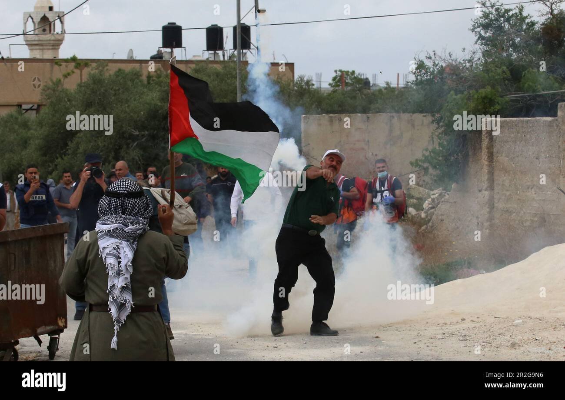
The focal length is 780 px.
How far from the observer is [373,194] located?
11.7m

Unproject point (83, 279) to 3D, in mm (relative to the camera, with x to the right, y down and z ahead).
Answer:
(-1150, 458, 4492)

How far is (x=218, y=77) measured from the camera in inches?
1195

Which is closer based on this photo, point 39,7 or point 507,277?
point 507,277

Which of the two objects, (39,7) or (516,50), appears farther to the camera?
(39,7)

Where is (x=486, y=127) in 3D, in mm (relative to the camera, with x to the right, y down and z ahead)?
(3675, -1303, 14016)

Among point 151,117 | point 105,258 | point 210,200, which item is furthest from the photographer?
point 151,117

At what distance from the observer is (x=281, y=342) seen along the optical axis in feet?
25.5

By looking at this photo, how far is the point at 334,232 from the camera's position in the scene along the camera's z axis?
13.8 metres

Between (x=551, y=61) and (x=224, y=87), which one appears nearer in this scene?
(x=551, y=61)

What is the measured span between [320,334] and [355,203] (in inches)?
154

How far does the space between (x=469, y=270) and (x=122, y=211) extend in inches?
342

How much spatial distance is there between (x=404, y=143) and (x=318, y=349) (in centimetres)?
1452

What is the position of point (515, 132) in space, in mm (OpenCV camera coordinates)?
(3972, -1154, 13281)

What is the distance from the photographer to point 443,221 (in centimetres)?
1557

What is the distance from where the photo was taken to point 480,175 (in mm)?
14391

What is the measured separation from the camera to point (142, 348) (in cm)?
445

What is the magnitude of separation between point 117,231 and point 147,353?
28.6 inches

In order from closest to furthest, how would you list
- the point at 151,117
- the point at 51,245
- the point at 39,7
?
the point at 51,245 → the point at 151,117 → the point at 39,7

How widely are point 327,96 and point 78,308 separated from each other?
27.4m

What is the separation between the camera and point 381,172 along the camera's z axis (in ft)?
38.7

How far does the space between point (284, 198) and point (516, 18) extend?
6.87m

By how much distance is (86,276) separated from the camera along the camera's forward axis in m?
4.48
